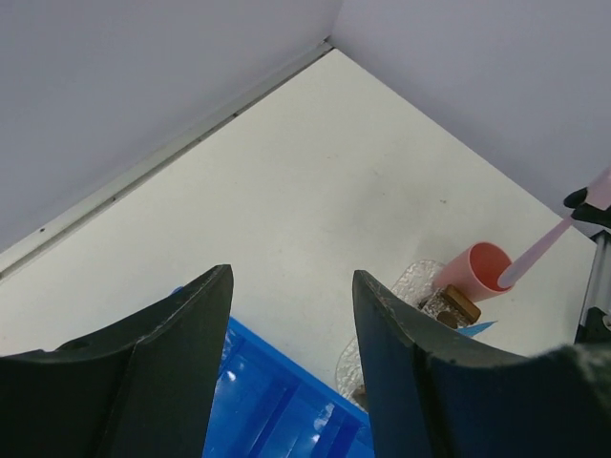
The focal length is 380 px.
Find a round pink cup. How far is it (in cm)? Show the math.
Pixel: (475, 283)
Endpoints: (459, 256), (490, 297)
Apparent size = sqrt((490 - 459)^2 + (297 - 256)^2) = 51 px
Physical size: about 6.8 cm
Distance from the camera = focal length * physical size / apparent size = 380 * 6.8 / 51 = 50.7 cm
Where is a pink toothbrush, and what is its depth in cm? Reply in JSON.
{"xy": [599, 190], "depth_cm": 28.0}
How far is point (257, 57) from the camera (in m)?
0.676
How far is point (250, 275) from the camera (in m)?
0.533
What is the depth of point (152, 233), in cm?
51.9
